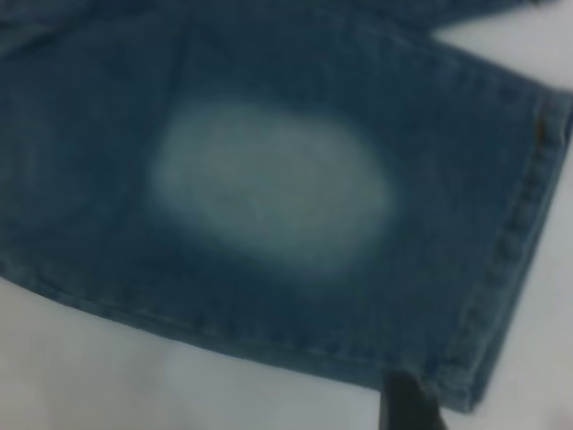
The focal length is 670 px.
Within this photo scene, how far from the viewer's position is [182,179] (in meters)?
0.442

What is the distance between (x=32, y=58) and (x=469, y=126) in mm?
328

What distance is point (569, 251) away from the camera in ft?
1.187

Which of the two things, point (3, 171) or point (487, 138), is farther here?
point (3, 171)

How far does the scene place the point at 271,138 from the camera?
1.416 ft

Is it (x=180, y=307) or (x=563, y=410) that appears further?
(x=180, y=307)

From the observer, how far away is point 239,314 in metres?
0.409

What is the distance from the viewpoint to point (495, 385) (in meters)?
0.356

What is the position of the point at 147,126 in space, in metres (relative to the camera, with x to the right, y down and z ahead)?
(-0.094, -0.060, 0.455)

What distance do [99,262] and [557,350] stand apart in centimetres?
28.9

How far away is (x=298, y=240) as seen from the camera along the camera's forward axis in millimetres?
411

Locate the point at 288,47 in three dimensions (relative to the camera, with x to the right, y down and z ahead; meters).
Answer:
(0.001, -0.109, 0.440)

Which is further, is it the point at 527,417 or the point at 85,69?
the point at 85,69

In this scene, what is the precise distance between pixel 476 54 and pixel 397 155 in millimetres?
78

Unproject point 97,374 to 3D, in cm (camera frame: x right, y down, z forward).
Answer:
(-12.8, 10.8, 44.8)

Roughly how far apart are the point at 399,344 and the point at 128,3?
0.307 meters

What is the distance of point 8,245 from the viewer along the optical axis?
477mm

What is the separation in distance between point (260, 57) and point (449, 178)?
0.485 feet

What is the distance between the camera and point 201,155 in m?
0.442

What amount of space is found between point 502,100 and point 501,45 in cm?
4.0

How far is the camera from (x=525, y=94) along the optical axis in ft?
1.269
